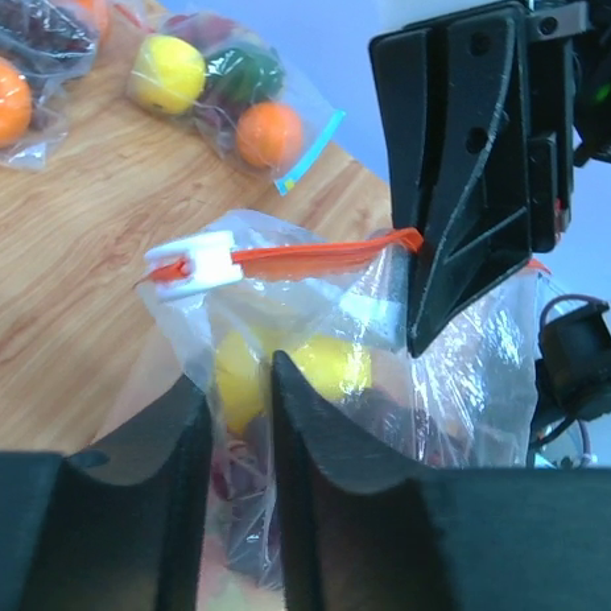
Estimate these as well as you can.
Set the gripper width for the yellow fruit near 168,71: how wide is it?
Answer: around 0.074 m
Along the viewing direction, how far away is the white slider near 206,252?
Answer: around 0.143 m
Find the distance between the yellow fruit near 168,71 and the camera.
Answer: around 0.523 m
